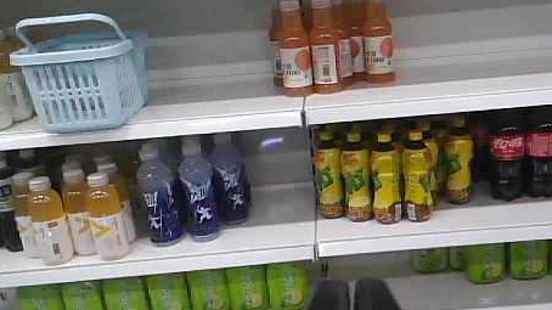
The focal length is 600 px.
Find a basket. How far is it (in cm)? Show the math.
Pixel: (86, 79)
Edge pixels: (23, 74), (145, 71)
Size in the image = √((145 − 23)² + (74 − 71)²) = 122 px
Actual size ≈ 24.1 cm
Distance from the camera = focal length × actual size ÷ size in the image = 600 × 24.1 ÷ 122 = 118.5 cm
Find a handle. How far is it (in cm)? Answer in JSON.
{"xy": [29, 22], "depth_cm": 108.1}
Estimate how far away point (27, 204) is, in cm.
128.0
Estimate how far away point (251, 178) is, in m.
1.59
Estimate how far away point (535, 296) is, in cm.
147.9
